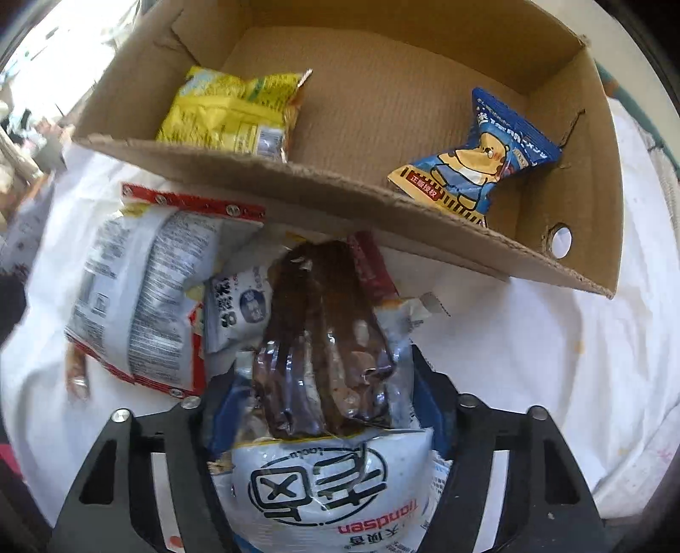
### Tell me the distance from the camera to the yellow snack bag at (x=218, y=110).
Maybe 0.109 m.

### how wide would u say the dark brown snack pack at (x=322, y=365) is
0.042 m

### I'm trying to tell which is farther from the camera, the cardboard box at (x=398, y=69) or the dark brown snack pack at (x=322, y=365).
Farther: the cardboard box

